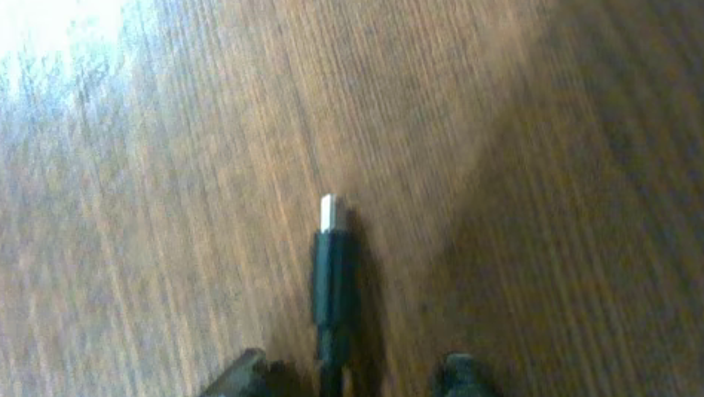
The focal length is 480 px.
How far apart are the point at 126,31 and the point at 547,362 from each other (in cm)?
11.6

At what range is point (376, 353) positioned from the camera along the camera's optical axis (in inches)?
3.92

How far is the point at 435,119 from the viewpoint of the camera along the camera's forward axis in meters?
0.104

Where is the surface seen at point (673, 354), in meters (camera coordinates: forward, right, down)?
(0.097, 0.066, 0.032)

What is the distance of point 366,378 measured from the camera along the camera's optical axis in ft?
0.325

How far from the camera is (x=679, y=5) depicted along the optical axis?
10.5cm

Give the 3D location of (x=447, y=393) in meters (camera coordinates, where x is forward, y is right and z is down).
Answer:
(0.088, 0.018, 0.036)

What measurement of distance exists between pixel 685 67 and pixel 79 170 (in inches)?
5.29

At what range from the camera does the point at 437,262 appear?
0.101m

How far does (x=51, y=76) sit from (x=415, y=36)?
0.082m

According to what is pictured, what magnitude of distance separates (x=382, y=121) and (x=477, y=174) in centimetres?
2.3

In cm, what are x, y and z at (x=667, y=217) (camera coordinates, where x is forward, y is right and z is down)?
(10.0, 6.7, 0.4)

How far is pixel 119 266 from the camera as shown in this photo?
10.4 cm

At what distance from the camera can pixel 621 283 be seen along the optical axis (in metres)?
0.099

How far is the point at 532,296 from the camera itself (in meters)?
0.100

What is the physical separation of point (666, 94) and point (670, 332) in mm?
50

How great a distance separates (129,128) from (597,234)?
10.3cm

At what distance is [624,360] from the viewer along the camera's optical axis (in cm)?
9.8
